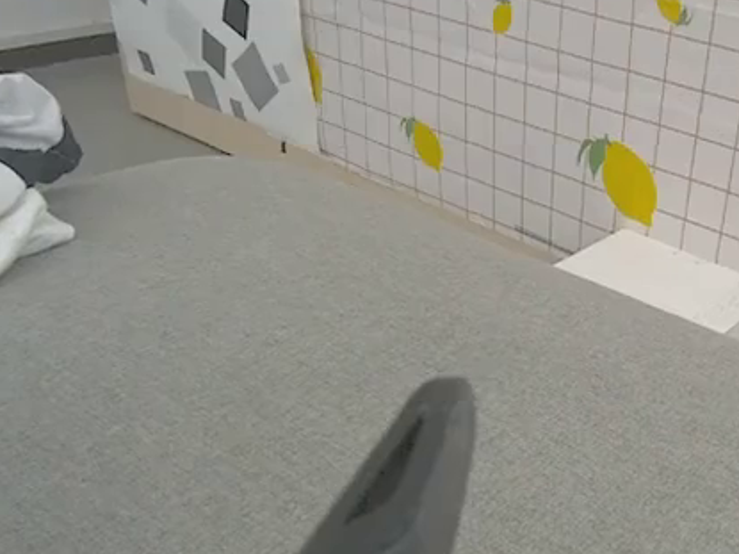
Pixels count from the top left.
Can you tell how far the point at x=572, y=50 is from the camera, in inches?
Approx. 41.4 in
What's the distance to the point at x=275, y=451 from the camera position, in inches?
Approx. 14.2 in
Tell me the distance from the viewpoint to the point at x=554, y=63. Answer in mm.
Approx. 1075 mm
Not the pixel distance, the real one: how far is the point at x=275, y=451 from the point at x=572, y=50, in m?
Approx. 0.818 m
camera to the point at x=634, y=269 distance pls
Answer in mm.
Approx. 981 mm
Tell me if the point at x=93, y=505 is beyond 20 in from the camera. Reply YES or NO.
NO
